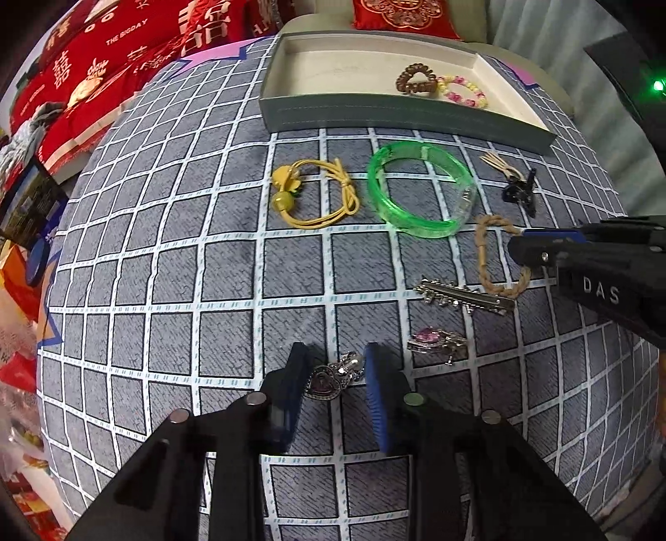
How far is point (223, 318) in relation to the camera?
133 millimetres

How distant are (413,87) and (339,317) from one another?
23.1 cm

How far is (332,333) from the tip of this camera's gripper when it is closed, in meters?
0.009

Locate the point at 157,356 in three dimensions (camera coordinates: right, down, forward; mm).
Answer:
(-109, 44, 125)

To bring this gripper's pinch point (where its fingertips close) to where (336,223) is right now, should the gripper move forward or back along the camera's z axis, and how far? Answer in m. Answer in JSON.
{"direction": "forward", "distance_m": 0.021}

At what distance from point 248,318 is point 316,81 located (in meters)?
0.242

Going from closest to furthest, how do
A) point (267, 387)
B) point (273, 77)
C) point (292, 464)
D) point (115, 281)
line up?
point (267, 387)
point (292, 464)
point (115, 281)
point (273, 77)

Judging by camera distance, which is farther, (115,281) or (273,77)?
(273,77)

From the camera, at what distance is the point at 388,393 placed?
8.2cm

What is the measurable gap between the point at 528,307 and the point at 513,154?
15.8 cm

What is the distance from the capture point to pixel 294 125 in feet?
0.575

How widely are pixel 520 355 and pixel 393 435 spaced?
0.382ft

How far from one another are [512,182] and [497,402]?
0.529 ft

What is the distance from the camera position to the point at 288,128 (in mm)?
178

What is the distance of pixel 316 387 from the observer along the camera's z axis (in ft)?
0.403

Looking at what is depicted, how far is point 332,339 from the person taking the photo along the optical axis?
13.1 cm

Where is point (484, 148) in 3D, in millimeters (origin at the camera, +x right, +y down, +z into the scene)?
(137, -126, 183)

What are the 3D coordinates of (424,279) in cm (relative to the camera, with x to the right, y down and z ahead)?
(5.0, -0.3, 13.9)

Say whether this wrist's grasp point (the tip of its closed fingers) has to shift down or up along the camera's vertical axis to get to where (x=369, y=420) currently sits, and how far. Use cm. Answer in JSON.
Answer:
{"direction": "down", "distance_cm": 3.5}

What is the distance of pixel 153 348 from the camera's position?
0.126 metres

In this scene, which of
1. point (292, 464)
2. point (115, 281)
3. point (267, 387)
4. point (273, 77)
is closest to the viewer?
point (267, 387)

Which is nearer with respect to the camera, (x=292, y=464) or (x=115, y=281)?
(x=292, y=464)

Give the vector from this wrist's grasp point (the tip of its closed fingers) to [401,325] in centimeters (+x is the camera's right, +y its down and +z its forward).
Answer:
(3.5, -1.3, 0.3)

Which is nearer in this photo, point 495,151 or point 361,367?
point 361,367

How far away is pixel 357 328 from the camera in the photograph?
13.3 cm

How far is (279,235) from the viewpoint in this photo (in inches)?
5.91

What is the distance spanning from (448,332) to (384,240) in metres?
0.064
